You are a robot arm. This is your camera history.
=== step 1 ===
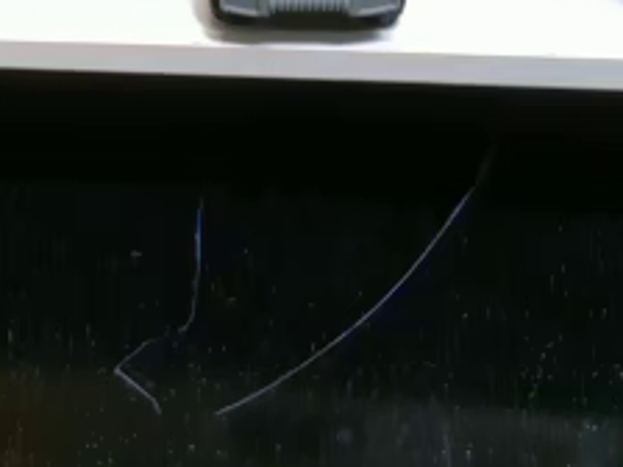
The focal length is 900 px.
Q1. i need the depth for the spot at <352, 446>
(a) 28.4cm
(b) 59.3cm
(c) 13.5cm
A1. (a) 28.4cm

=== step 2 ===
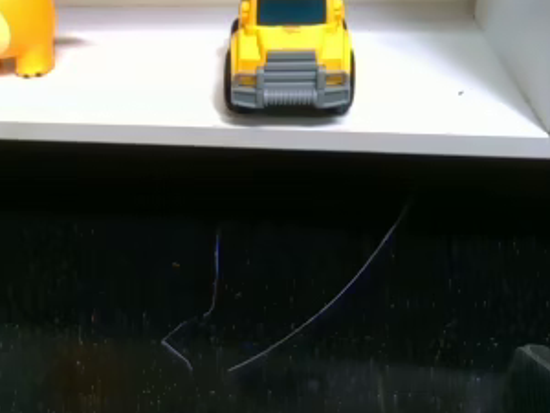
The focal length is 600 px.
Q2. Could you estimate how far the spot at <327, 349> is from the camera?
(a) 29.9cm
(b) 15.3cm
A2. (a) 29.9cm

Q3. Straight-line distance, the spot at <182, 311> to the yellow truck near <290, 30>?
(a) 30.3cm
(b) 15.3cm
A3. (b) 15.3cm

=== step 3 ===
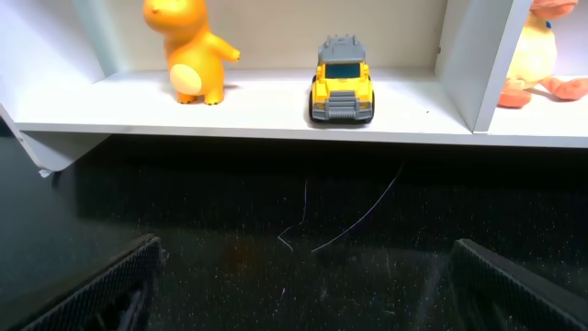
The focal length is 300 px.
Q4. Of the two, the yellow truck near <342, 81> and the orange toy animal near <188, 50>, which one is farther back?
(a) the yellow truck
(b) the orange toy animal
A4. (b) the orange toy animal

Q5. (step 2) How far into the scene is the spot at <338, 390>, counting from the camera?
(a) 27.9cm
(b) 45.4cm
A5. (a) 27.9cm

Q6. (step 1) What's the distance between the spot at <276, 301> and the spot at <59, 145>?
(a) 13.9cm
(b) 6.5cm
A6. (a) 13.9cm

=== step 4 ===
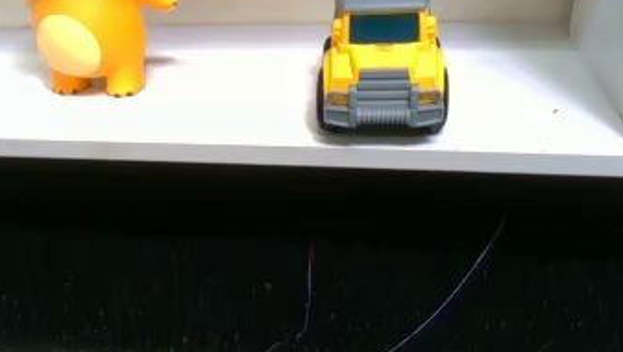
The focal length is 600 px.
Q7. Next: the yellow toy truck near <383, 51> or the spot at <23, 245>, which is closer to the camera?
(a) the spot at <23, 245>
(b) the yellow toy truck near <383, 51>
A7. (b) the yellow toy truck near <383, 51>

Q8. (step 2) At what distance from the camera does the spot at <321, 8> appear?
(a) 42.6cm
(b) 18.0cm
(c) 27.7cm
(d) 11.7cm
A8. (c) 27.7cm

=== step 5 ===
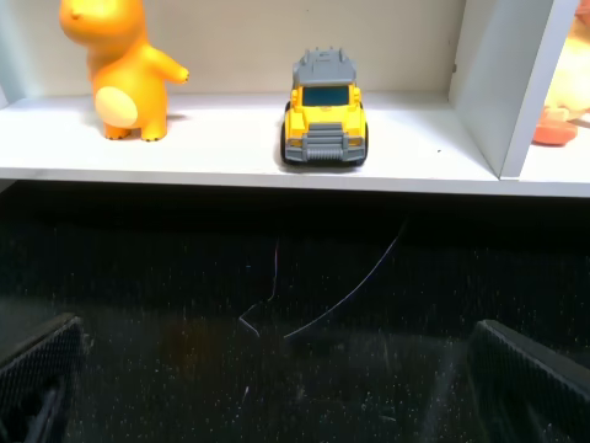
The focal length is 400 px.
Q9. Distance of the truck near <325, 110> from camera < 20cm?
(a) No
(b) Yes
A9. (a) No

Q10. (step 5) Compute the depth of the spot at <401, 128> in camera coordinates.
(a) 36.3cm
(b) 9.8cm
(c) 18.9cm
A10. (a) 36.3cm

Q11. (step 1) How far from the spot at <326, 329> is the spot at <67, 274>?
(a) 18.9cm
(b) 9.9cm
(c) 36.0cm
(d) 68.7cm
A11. (b) 9.9cm

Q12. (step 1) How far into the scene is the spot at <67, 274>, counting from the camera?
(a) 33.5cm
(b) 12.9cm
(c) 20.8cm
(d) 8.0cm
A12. (a) 33.5cm

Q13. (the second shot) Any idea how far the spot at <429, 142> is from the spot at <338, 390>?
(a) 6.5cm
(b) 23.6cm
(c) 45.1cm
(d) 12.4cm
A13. (d) 12.4cm

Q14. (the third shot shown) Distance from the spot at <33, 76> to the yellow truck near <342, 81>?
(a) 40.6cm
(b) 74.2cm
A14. (a) 40.6cm

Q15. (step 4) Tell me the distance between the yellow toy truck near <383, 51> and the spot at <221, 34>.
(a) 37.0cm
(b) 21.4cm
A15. (b) 21.4cm

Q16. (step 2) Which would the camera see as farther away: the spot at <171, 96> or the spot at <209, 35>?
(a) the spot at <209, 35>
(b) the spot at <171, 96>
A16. (a) the spot at <209, 35>

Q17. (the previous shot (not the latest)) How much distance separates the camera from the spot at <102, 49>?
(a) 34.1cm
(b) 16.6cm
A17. (a) 34.1cm

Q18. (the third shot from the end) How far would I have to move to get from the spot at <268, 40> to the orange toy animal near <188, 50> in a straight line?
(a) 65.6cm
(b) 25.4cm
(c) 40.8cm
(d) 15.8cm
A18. (d) 15.8cm

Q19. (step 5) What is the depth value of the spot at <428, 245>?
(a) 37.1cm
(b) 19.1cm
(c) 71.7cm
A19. (a) 37.1cm

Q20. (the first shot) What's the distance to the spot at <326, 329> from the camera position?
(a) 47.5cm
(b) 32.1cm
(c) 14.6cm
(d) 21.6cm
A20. (b) 32.1cm

